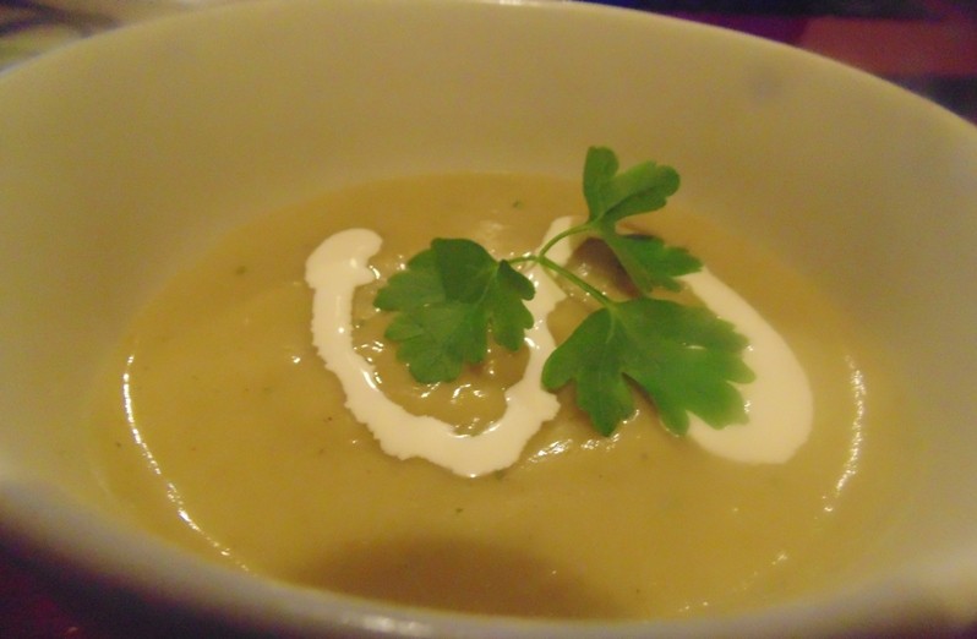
How wide is the green herb garnish at column 605, row 339 where the fingers would close on it? Tell me briefly.
Answer:
Probably around 4.9 cm.
What is the true 3D distance from the parsley stem at column 571, row 278 to the white cream drizzle at column 527, row 398? Tell me briefly.
Answer:
Straight line: 2.0 cm.
Between the white cream drizzle at column 527, row 398 and the pureed soup at column 520, row 524, who has larger size in reality? Tell me briefly.
Answer:
I think the pureed soup.
